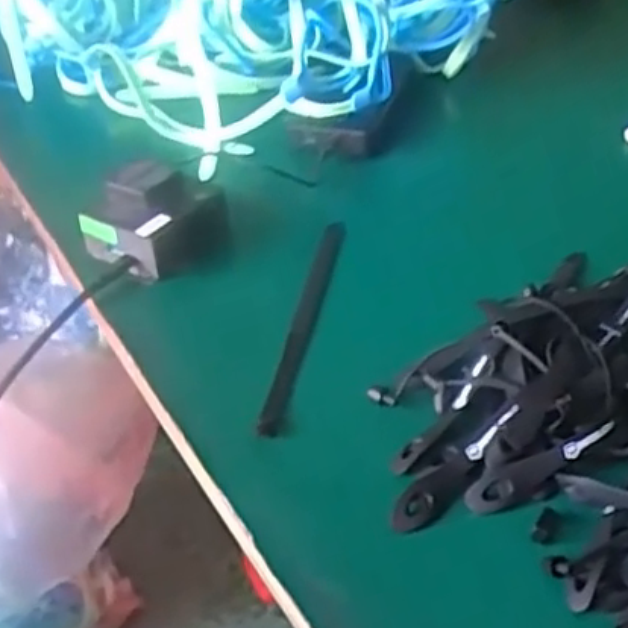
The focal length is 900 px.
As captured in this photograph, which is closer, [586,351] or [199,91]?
[586,351]

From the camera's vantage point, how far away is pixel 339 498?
0.443 meters

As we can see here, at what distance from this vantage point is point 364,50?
2.640 feet

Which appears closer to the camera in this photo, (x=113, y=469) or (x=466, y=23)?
(x=466, y=23)

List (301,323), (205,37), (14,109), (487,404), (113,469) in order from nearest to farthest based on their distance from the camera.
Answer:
1. (487,404)
2. (301,323)
3. (205,37)
4. (14,109)
5. (113,469)

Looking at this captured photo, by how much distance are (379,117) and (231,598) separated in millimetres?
753

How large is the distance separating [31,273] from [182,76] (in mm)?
614

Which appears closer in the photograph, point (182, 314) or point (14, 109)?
point (182, 314)

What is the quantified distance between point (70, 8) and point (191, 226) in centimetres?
43.2

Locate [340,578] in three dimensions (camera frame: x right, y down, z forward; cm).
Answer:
(1.2, 12.3, 41.6)

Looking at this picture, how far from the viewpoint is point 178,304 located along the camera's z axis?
0.586m

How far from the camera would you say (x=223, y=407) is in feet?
1.630

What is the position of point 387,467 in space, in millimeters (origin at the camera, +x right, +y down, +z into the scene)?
(37, 78, 456)

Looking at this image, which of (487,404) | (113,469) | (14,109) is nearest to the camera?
(487,404)

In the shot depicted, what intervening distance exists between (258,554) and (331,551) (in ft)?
0.112

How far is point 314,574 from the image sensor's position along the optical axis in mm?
417

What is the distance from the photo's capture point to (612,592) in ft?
1.287

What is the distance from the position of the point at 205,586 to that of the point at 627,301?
0.926 meters

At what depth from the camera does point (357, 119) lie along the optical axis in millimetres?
730

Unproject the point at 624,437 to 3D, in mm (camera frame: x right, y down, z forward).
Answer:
(155, 62, 453)

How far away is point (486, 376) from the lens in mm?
490

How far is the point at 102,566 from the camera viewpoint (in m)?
1.240

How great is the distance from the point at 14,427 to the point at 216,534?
371mm
